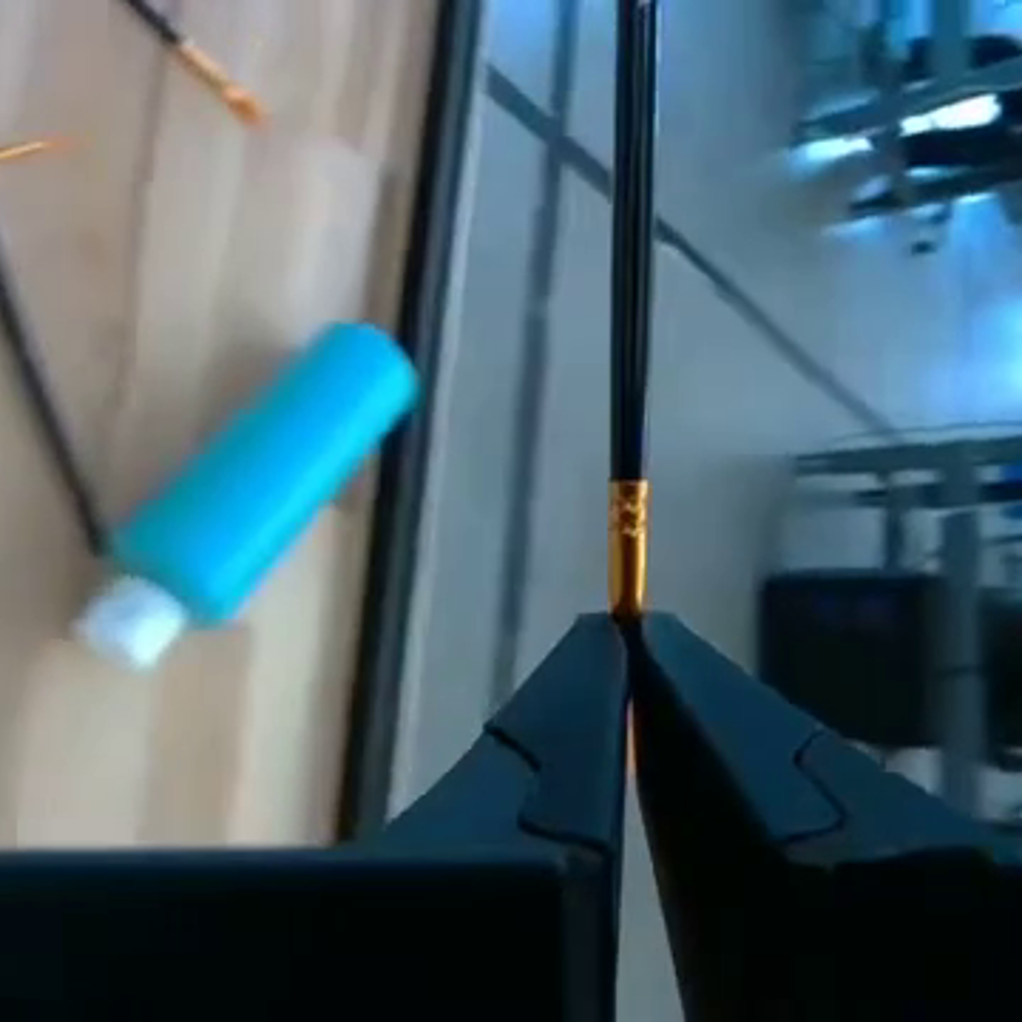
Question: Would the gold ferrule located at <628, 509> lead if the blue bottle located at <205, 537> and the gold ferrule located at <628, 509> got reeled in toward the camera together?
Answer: yes

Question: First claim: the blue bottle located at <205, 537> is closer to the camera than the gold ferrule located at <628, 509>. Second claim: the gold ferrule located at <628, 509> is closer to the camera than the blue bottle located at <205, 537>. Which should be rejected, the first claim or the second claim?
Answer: the first claim

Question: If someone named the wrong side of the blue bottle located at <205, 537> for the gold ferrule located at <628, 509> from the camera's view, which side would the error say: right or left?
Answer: left

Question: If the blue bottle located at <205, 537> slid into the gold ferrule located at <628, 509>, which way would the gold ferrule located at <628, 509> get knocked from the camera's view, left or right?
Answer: right

